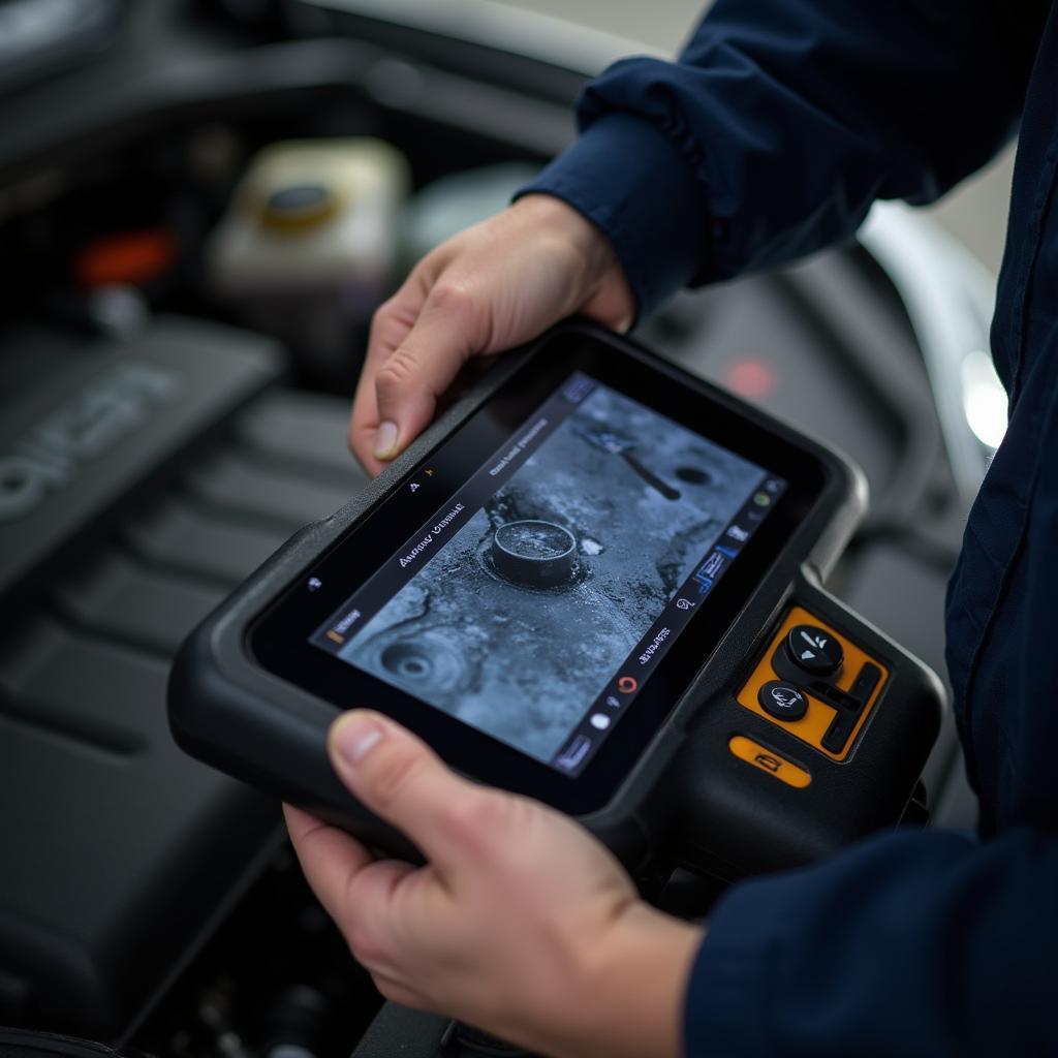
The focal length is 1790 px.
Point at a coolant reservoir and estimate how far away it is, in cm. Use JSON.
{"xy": [312, 240], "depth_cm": 118.5}
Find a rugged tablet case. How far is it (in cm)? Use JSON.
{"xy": [672, 758], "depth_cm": 60.8}
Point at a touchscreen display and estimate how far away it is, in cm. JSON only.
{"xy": [556, 571], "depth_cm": 64.6}
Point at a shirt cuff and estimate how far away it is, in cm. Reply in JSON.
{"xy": [633, 203], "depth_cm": 75.1}
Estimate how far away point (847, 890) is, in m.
0.53
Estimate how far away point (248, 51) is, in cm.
122.8
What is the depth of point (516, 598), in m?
0.63
